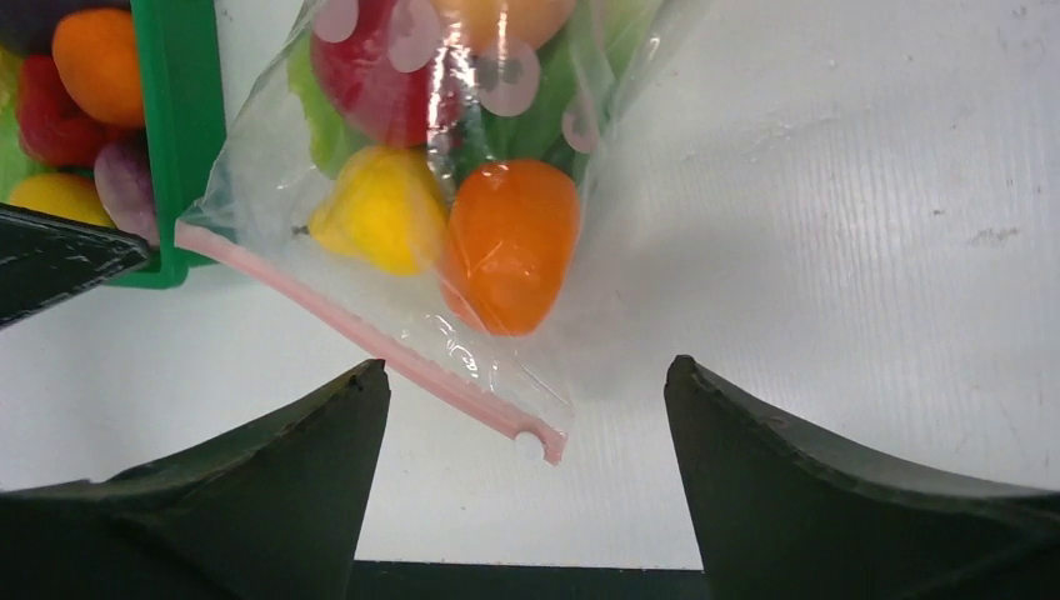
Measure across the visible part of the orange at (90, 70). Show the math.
Real span: about 4.8 cm
Edge pixels: (60, 75), (137, 65)
Span in pixels = sqrt((137 - 60)^2 + (75 - 65)^2) = 78 px
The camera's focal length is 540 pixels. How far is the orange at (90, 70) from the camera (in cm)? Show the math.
Distance from the camera = focal length * real span / span in pixels = 540 * 4.8 / 78 = 33.2 cm
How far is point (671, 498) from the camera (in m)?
0.313
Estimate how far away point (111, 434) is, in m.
0.490
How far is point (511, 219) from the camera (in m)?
0.220
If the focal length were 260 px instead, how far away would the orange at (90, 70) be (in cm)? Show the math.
Distance from the camera = focal length * real span / span in pixels = 260 * 4.8 / 78 = 16.0 cm
